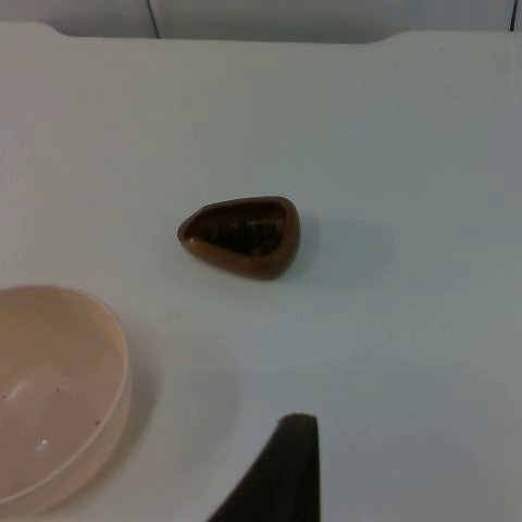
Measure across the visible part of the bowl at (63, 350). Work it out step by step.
True span ≈ 12.5 cm
Edges: (65, 288), (65, 497)
Span in the image = 497 - 288 = 209 px
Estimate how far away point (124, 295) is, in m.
0.502
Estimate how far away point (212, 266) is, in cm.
51.7
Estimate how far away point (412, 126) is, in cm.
62.2
